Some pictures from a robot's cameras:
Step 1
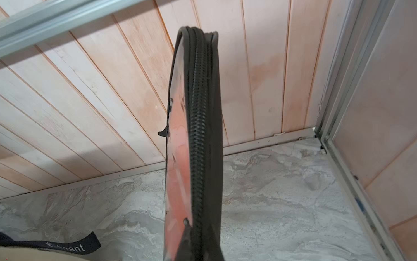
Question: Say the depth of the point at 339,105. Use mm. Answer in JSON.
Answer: {"result_mm": 404}

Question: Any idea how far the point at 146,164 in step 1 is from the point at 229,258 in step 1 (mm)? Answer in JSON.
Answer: {"result_mm": 513}

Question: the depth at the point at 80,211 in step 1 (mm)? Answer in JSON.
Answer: {"result_mm": 511}

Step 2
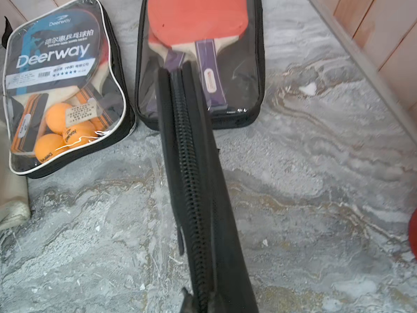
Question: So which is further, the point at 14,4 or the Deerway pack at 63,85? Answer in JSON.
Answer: {"result": "point at 14,4"}

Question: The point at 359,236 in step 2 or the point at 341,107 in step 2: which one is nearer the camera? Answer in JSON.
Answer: {"result": "point at 359,236 in step 2"}

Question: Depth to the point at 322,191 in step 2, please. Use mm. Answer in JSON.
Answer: {"result_mm": 271}

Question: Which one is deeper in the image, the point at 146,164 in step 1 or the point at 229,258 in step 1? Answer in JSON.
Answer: {"result": "point at 146,164 in step 1"}

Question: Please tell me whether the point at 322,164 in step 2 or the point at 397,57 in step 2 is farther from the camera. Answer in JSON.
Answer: {"result": "point at 397,57 in step 2"}

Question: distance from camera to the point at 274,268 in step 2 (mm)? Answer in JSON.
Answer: {"result_mm": 245}

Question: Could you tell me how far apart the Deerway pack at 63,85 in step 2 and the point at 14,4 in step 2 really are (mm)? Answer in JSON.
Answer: {"result_mm": 225}

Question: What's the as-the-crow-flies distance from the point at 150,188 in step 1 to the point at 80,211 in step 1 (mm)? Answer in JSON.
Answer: {"result_mm": 212}

